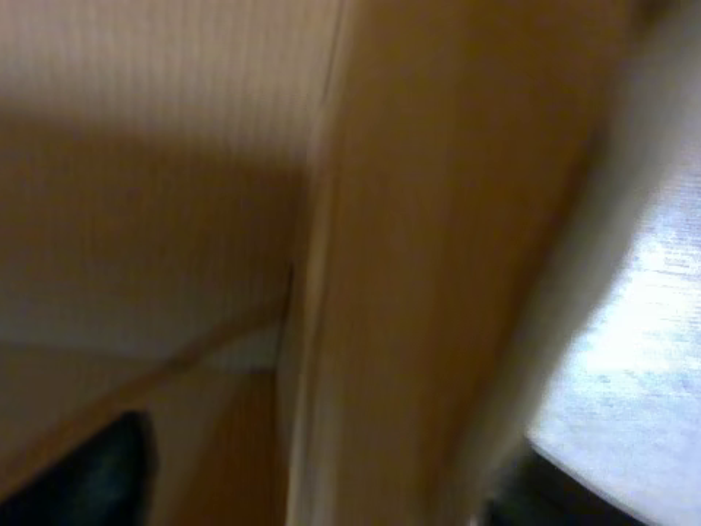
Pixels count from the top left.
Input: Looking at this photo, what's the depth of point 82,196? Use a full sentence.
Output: Seen from the camera, point 82,196 lies at a depth of 0.119m.
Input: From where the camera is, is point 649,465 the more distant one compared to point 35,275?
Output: yes
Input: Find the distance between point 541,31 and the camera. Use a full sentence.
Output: The distance from the camera to point 541,31 is 0.105m.
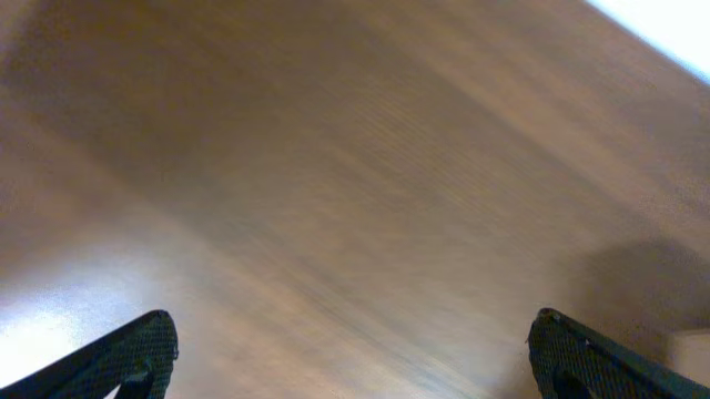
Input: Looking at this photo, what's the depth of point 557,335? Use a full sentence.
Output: Seen from the camera, point 557,335 lies at a depth of 0.083m.
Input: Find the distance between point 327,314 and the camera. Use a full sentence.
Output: The distance from the camera to point 327,314 is 0.370m.
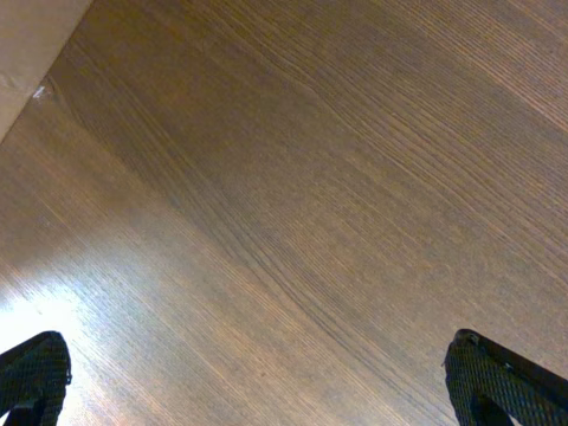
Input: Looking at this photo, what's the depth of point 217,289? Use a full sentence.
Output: Seen from the camera, point 217,289 lies at a depth of 0.386m.
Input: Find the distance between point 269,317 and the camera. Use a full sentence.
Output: The distance from the camera to point 269,317 is 0.377m.
